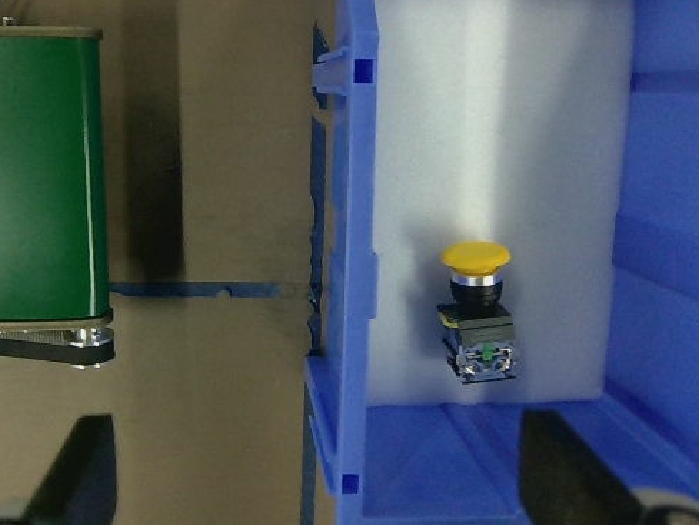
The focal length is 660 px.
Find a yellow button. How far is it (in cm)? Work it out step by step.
Pixel: (476, 258)
Opposite edges: (442, 258), (511, 258)
Apparent size = 511 - 442 = 69 px
Actual size ~ 3.8 cm
Distance from the camera = focal length * actual size / apparent size = 660 * 3.8 / 69 = 36.3 cm
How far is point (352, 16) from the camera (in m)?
0.287
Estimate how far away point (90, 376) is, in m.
0.444
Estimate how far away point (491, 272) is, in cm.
38.2
